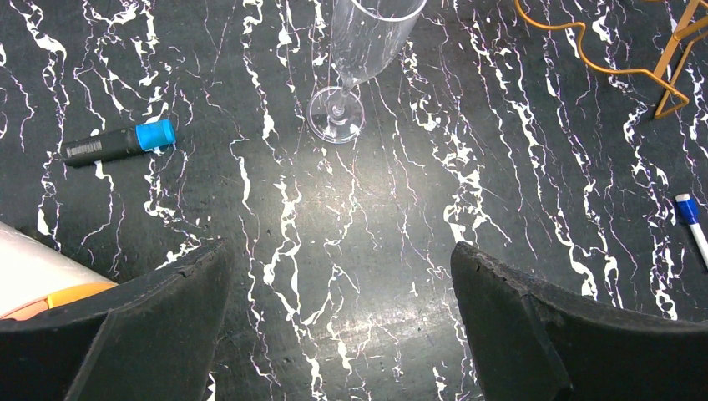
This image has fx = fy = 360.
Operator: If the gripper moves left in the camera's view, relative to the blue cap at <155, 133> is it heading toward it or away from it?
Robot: toward it
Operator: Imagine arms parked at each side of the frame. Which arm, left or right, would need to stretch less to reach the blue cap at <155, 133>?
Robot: left
